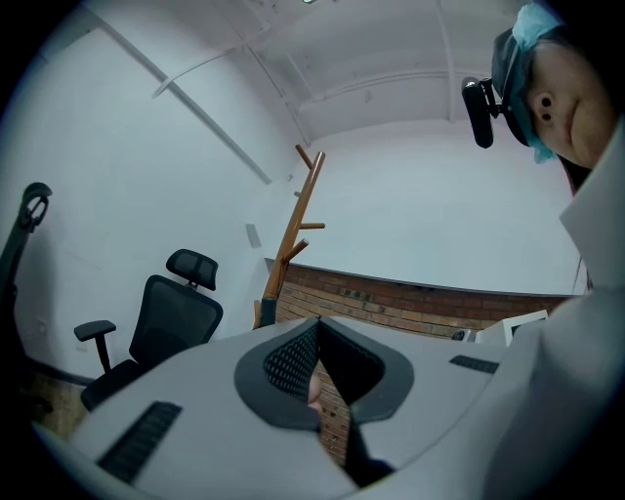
Which one's nearer, pixel [186, 194] or pixel [256, 188]?
(a) pixel [186, 194] (b) pixel [256, 188]
a
Report the depth difference of pixel [416, 156] with respect to pixel [182, 225].
(a) 15.6 cm (b) 31.7 cm
a
Depth of pixel [391, 159] from the viewer?
(a) 30.0 cm (b) 102.7 cm (c) 16.3 cm (d) 55.5 cm
b
